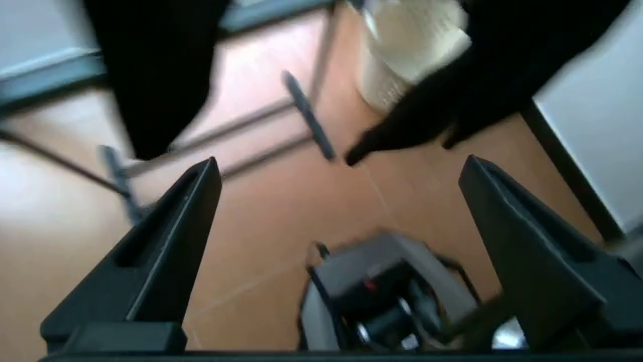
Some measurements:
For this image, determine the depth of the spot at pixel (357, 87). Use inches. around 56.8 in
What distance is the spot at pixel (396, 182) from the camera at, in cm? around 136.3 cm
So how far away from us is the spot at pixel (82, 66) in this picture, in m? around 1.212 m
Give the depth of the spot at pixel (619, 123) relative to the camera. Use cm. around 120.2 cm
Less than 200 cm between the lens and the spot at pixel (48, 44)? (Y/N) Y
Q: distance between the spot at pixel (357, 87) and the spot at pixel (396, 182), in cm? around 45.0 cm
